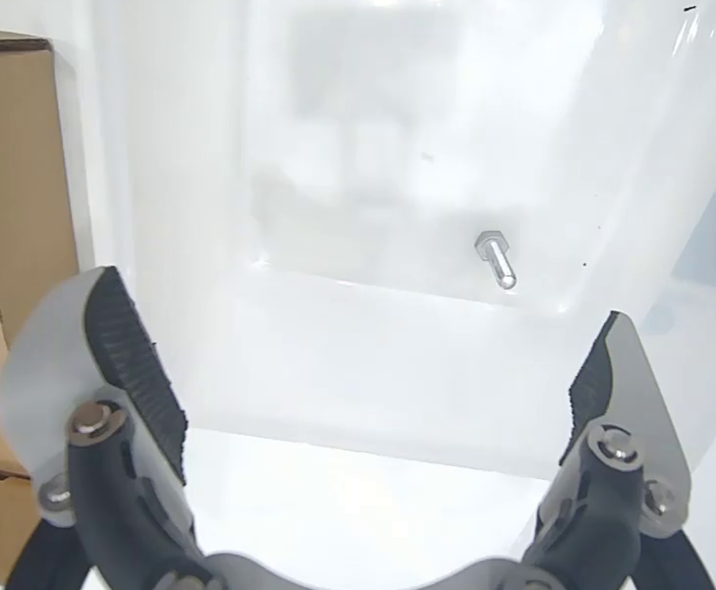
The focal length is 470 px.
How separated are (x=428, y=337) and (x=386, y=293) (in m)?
0.035

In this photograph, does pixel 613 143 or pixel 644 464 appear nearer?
pixel 644 464

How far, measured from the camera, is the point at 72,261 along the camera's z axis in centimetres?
23.5

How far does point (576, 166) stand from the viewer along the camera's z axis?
20.4cm

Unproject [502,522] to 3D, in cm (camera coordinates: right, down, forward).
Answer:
(10.5, 16.5, 33.6)

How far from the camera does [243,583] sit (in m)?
0.062

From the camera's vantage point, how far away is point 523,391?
0.264 metres

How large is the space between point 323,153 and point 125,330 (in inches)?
5.26

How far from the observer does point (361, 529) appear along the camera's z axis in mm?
339

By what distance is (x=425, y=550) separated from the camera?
13.81 inches

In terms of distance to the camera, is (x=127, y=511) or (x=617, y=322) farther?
(x=617, y=322)

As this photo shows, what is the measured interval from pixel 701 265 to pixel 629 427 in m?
0.183

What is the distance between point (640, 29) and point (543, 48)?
0.038 meters

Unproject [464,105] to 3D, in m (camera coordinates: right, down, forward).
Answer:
(0.045, -0.080, 0.195)

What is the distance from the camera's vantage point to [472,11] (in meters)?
0.178

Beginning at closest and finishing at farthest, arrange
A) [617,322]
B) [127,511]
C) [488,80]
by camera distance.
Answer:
[127,511] → [617,322] → [488,80]

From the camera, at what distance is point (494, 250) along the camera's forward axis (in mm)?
212

